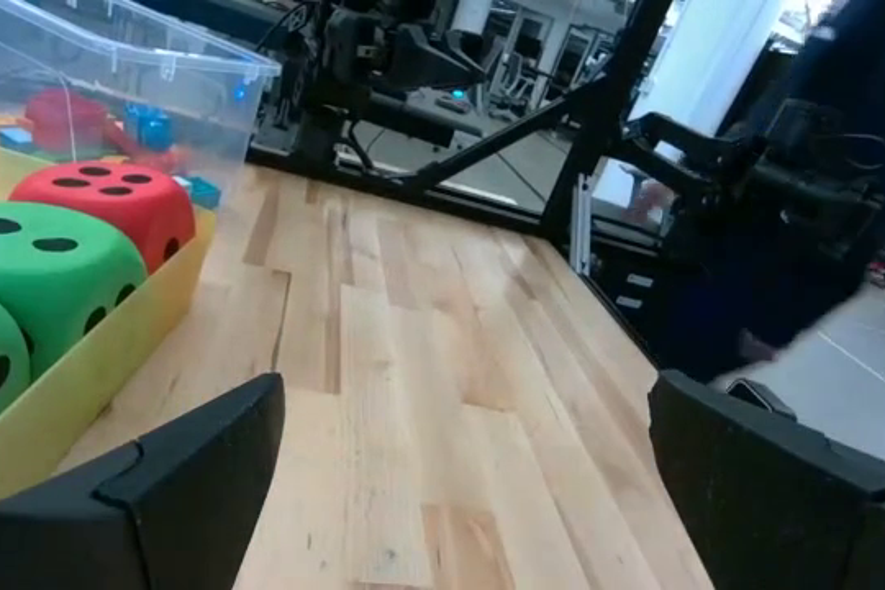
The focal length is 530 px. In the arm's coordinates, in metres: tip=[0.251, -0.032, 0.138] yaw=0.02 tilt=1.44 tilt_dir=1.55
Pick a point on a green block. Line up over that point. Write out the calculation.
Green block: pixel (45, 256)
Spot straight below the gripper: below the picture
Offset right in the picture ≈ -0.160 m
Offset up in the picture ≈ 0.126 m
Picture right, in the arm's axes = (cos(yaw), sin(yaw)) = (cos(0.02), sin(0.02)) = (1.000, 0.020)
Picture up, in the arm's axes = (-sin(yaw), cos(yaw)) = (-0.020, 1.000)
Move = offset right × picture right + offset up × picture up = -0.160 × (1.000, 0.020) + 0.126 × (-0.020, 1.000) = (-0.163, 0.123) m
New position = tip + move = (0.251, -0.032) + (-0.163, 0.123) = (0.088, 0.091) m
Distance to move = √((-0.163)² + 0.123²) = 0.204 m
Lined up already (within 0.02 m)? 0.204 ≥ 0.02, so no
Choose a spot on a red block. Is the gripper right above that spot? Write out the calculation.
Red block: pixel (125, 194)
Spot straight below the gripper: below the picture
Offset right in the picture ≈ -0.161 m
Offset up in the picture ≈ 0.203 m
Picture right, in the arm's axes = (cos(yaw), sin(yaw)) = (cos(0.02), sin(0.02)) = (1.000, 0.020)
Picture up, in the arm's axes = (-sin(yaw), cos(yaw)) = (-0.020, 1.000)
Move = offset right × picture right + offset up × picture up = -0.161 × (1.000, 0.020) + 0.203 × (-0.020, 1.000) = (-0.165, 0.200) m
New position = tip + move = (0.251, -0.032) + (-0.165, 0.200) = (0.086, 0.168) m
Distance to move = √((-0.165)² + 0.200²) = 0.259 m
Lined up (within 0.02 m)? 0.259 ≥ 0.02, so no
